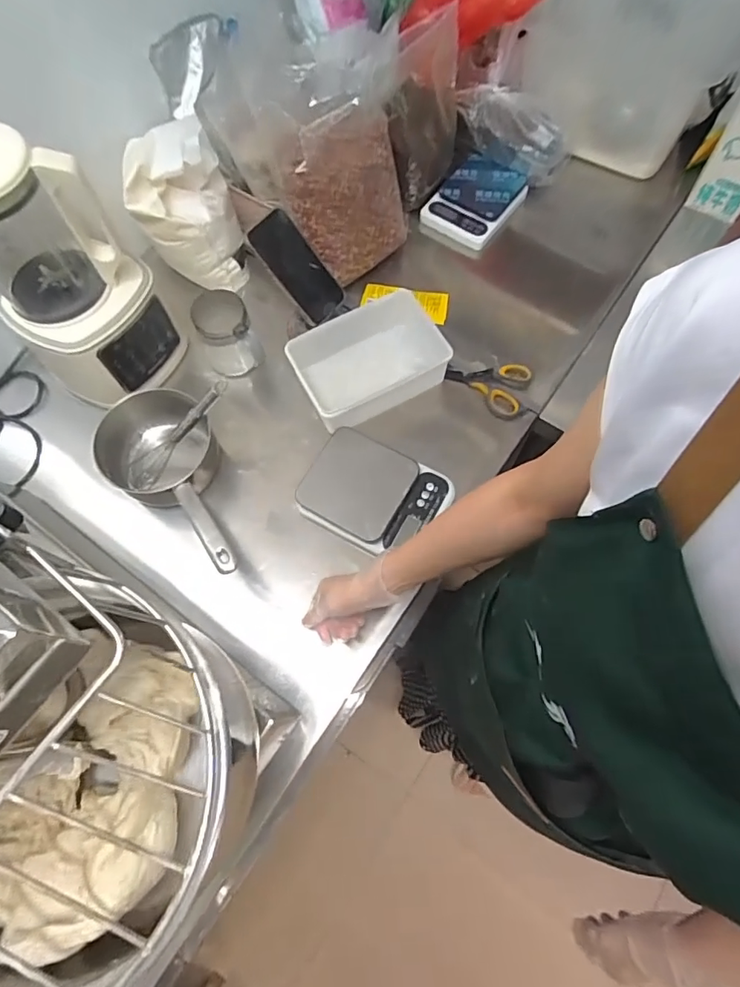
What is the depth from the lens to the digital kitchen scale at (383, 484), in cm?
73.6
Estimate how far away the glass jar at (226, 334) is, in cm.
80.9
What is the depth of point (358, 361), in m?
0.752
